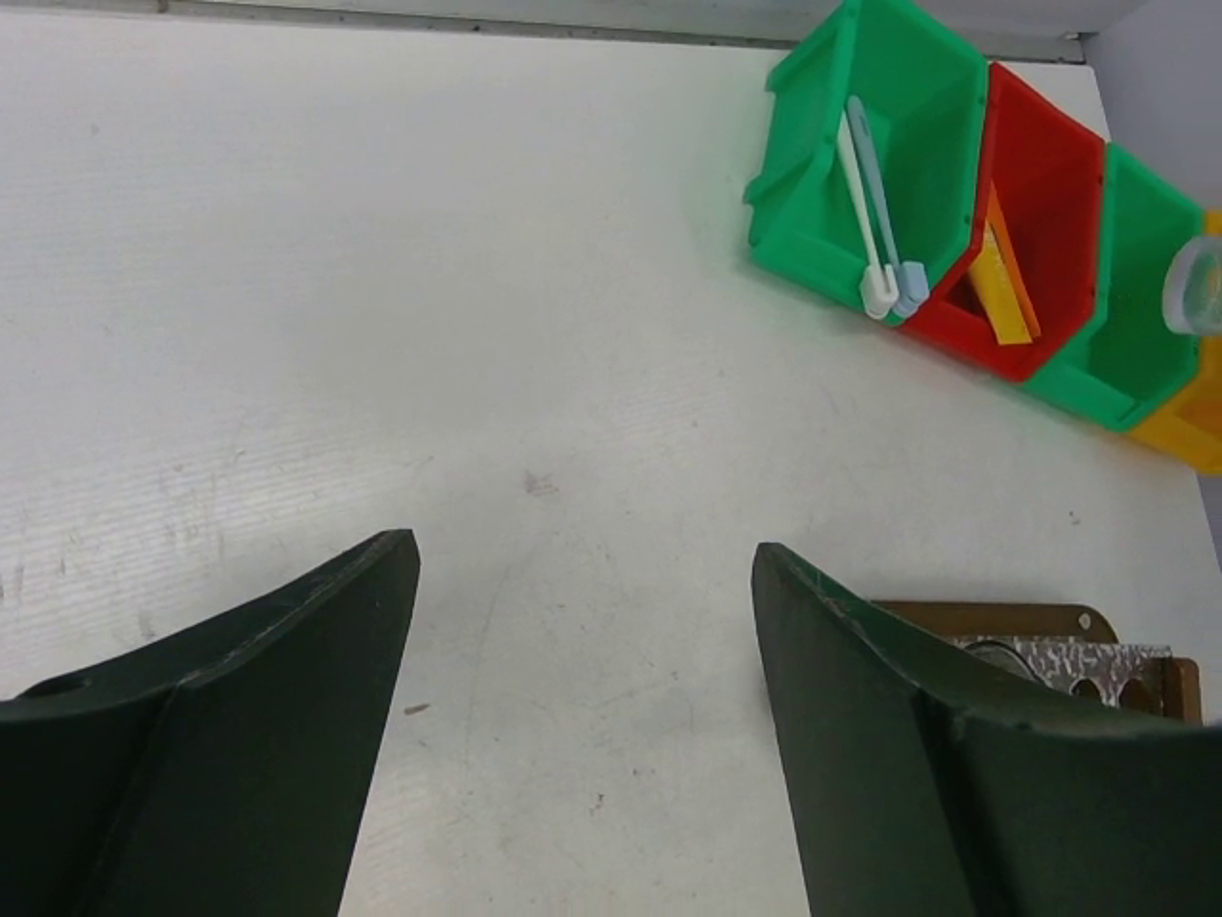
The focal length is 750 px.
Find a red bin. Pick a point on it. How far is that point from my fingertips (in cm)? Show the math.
Where the fingertips would meet: at (581, 553), depth ≈ 14.9 cm
Red bin: at (1045, 163), depth ≈ 54.8 cm
Forward = object depth − fingertip depth = 54.8 − 14.9 = 39.9 cm
Right of the fingertips ≈ 32.9 cm
Down from the fingertips ≈ -24.1 cm
Distance = √(forward² + right² + down²) = √(39.9² + 32.9² + (-24.1)²) = 57.1 cm
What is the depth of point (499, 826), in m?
0.38
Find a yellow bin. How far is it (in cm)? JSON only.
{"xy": [1186, 428], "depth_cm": 60.0}
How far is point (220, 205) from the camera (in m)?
0.36
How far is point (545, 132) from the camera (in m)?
0.44
